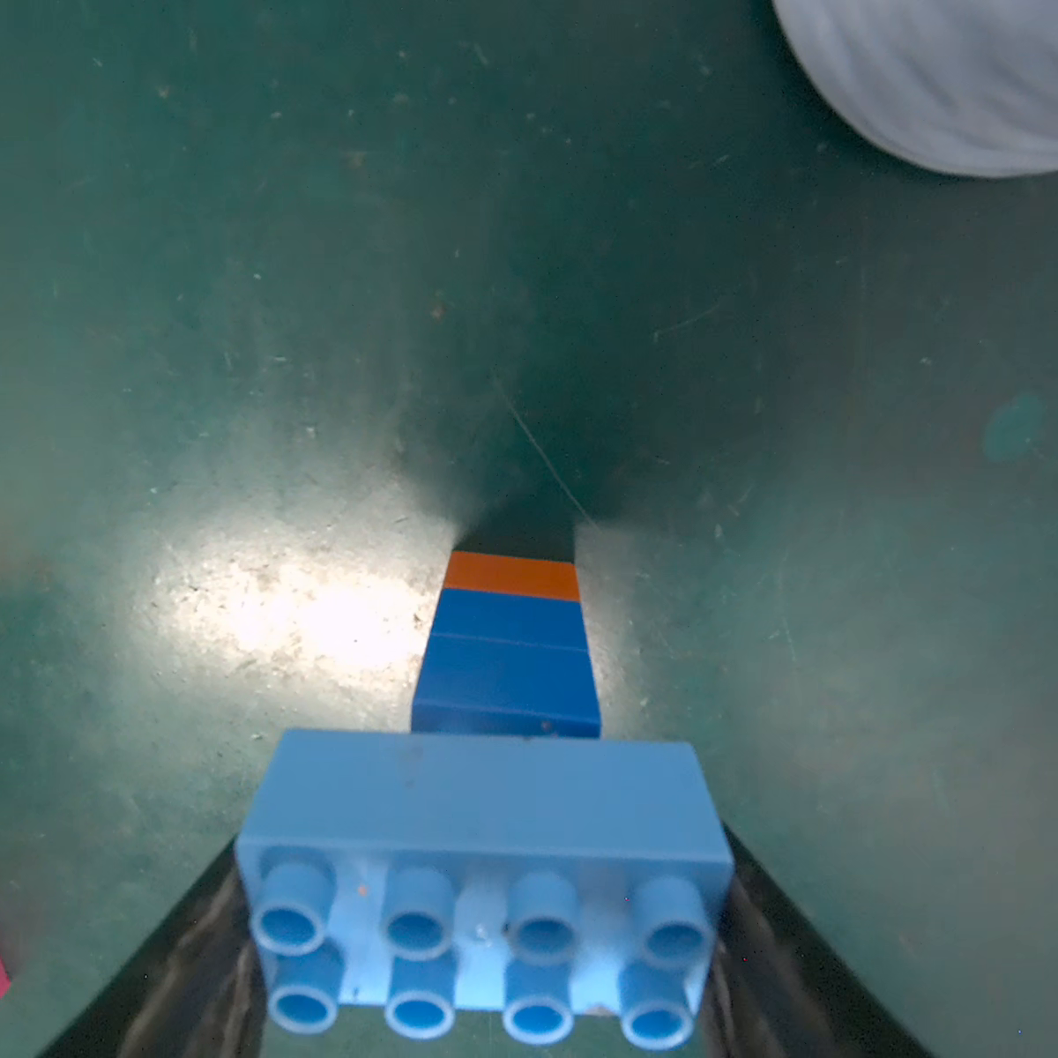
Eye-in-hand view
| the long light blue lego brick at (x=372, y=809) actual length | 6.3 cm. |
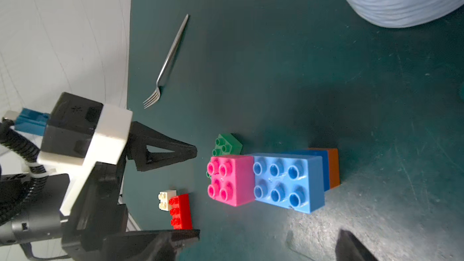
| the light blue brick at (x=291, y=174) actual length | 4.9 cm. |
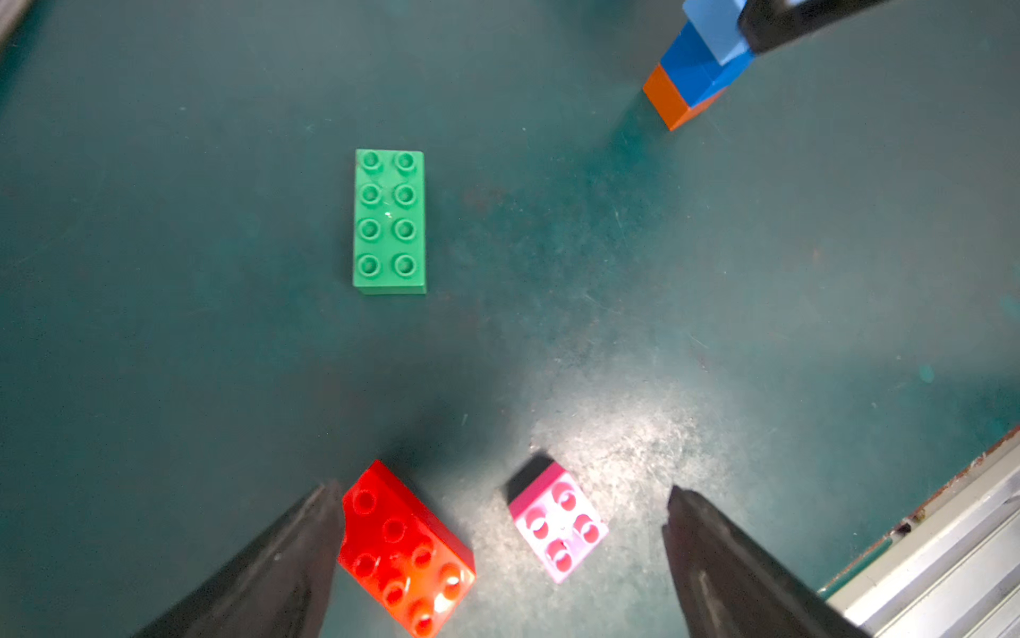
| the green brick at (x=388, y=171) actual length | 6.5 cm. |
